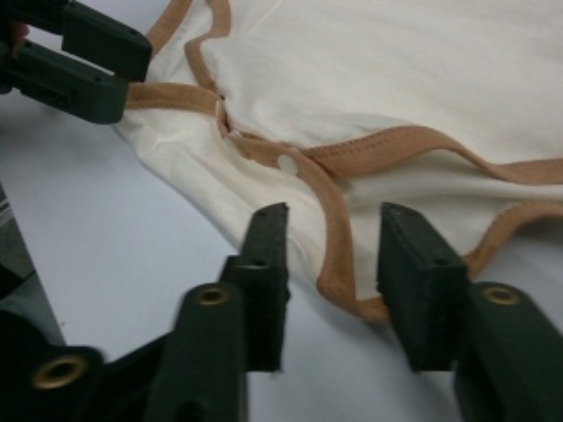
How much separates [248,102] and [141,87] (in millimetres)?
67

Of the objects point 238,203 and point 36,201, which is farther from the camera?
point 36,201

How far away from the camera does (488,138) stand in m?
0.155

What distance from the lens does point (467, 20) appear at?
0.607 ft

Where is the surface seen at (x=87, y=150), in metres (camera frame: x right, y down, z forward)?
(-0.113, -0.035, 0.228)

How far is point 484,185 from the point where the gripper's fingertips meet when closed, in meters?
0.050

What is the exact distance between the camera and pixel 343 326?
0.436 feet

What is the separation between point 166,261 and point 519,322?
145mm

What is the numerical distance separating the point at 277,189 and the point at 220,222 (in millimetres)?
29

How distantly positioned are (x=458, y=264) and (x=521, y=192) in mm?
59

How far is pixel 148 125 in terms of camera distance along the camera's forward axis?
21.6 centimetres

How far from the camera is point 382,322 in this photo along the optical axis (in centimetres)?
11.6

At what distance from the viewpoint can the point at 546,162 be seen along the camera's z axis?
136 millimetres

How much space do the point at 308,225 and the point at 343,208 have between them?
20mm

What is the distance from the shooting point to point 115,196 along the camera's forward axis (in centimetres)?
20.2

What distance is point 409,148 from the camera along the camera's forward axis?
12.3 centimetres

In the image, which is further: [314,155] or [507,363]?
[314,155]

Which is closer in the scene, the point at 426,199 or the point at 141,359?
the point at 141,359

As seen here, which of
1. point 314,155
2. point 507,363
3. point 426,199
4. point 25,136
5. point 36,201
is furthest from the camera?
point 25,136

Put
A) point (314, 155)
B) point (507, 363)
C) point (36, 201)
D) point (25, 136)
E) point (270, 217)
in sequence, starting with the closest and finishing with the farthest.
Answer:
1. point (507, 363)
2. point (270, 217)
3. point (314, 155)
4. point (36, 201)
5. point (25, 136)

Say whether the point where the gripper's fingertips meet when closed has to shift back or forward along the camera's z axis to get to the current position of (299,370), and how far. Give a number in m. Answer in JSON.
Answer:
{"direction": "forward", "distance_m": 0.024}

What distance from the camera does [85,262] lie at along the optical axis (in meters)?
0.184

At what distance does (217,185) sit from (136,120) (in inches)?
3.08

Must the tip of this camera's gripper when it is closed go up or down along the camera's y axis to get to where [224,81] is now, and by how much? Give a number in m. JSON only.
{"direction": "up", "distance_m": 0.077}

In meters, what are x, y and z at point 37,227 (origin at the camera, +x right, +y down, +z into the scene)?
(-0.127, 0.009, 0.206)

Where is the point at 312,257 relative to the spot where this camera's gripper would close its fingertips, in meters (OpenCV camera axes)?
(-0.004, 0.010, 0.024)

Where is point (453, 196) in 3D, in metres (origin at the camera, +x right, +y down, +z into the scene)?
(0.057, -0.005, 0.124)
